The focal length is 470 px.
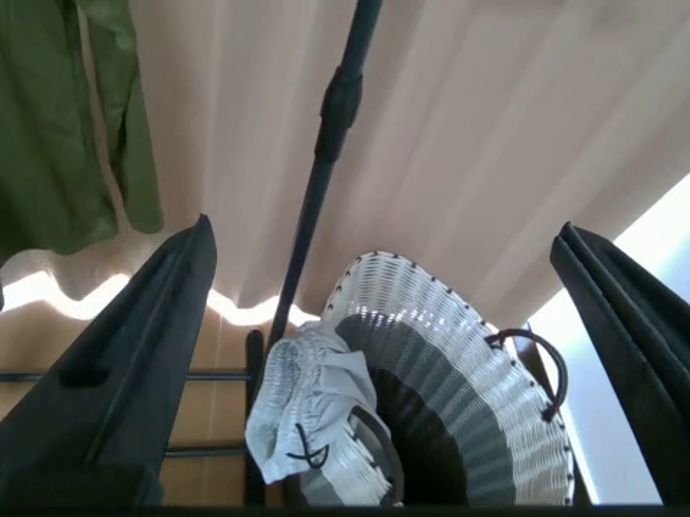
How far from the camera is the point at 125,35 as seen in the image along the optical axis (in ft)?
1.635

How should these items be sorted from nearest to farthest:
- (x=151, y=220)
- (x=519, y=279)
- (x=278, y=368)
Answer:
(x=278, y=368) < (x=151, y=220) < (x=519, y=279)

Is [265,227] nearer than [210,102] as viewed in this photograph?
No

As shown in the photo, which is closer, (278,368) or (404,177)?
(278,368)

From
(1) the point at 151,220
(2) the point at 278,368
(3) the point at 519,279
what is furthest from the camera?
(3) the point at 519,279

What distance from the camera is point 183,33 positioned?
57.4 cm

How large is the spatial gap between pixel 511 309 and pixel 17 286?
3.674ft

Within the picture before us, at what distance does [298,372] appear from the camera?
1.824ft

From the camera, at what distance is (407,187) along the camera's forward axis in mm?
851

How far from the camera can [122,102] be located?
0.572 meters

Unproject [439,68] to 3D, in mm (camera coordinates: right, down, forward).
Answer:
(136, -273, 659)

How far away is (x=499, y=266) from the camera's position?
106.4cm

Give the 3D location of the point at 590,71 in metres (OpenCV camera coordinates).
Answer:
(0.371, -0.283, 0.686)

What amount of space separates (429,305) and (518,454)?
0.269 meters

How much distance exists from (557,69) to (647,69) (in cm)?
13.5

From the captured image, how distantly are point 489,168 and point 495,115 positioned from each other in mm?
112

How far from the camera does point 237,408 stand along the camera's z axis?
3.076ft

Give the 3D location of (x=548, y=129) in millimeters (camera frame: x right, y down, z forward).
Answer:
(344, -217, 770)

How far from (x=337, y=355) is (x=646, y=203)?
2.381 feet

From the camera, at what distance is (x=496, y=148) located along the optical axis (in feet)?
2.618

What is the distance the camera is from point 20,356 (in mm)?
872

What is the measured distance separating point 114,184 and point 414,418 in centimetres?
68.4

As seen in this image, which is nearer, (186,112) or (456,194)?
(186,112)
